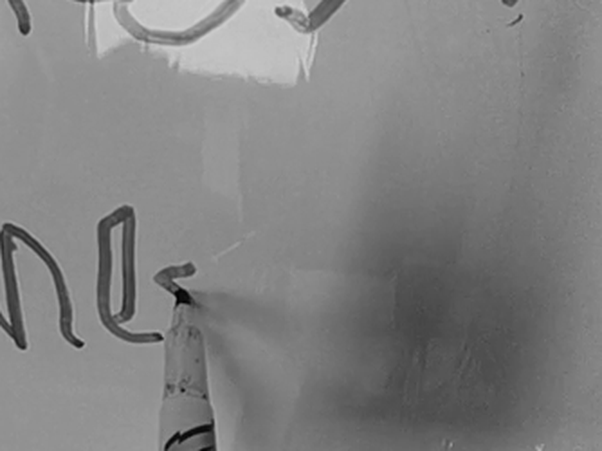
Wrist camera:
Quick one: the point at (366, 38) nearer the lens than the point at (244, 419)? Yep.
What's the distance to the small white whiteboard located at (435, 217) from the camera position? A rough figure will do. The small white whiteboard located at (435, 217) sits about 5 inches away.
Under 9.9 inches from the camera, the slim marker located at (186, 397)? Yep.
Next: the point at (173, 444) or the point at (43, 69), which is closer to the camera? That would be the point at (173, 444).
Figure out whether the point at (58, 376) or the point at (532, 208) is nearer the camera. The point at (532, 208) is closest.
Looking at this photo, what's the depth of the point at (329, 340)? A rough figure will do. Roughly 5 inches.
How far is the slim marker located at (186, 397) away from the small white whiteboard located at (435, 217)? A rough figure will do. roughly 2 inches
